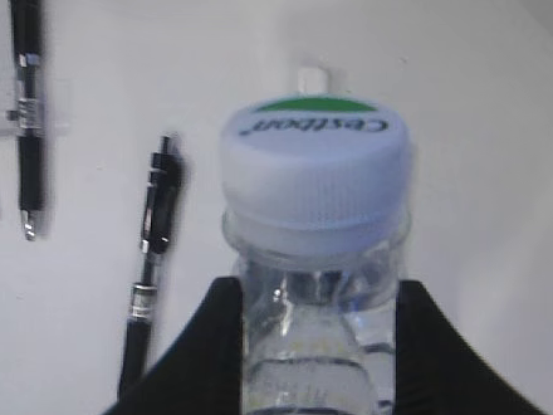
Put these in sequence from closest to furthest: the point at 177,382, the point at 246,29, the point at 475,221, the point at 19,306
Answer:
the point at 177,382
the point at 475,221
the point at 246,29
the point at 19,306

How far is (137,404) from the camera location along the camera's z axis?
79mm

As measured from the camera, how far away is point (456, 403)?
7.6 centimetres

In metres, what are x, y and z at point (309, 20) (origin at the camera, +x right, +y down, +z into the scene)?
(0.016, -0.093, 0.301)

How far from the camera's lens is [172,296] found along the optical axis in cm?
32.4

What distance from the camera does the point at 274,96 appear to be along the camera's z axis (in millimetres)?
307

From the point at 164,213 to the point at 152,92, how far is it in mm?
64

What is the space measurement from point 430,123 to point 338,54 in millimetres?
57

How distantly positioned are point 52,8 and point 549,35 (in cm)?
25.5

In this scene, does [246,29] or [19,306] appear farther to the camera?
[19,306]

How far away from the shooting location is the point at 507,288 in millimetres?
282

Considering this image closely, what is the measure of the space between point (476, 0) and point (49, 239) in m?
0.250

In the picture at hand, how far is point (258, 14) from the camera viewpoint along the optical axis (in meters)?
0.308

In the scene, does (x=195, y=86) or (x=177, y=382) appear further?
(x=195, y=86)

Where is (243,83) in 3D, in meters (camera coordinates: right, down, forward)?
(-0.017, -0.063, 0.311)

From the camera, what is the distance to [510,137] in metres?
0.279

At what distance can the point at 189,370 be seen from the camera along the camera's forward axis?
0.087 metres

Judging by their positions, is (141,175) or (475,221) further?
(141,175)

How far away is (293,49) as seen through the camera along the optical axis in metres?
0.304

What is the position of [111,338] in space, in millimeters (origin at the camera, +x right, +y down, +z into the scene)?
(-85, 68, 334)

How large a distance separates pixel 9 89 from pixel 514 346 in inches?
11.41

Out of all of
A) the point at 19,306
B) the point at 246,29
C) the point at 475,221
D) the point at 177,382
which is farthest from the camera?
the point at 19,306

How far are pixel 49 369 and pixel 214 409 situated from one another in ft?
0.961
